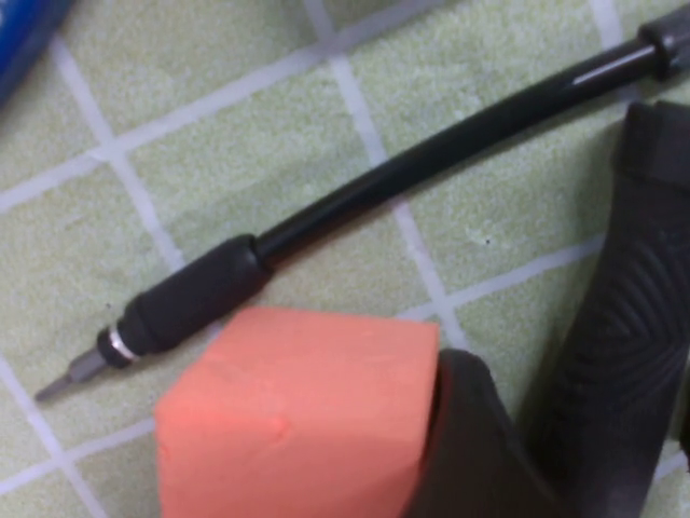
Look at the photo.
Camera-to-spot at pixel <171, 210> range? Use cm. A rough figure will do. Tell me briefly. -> Approximately 11 cm.
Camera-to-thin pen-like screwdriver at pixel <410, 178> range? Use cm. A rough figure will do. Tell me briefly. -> Approximately 10 cm.
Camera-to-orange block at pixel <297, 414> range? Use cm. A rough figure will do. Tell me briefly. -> Approximately 8 cm.
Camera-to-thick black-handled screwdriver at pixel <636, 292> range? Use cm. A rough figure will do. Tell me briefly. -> Approximately 10 cm.
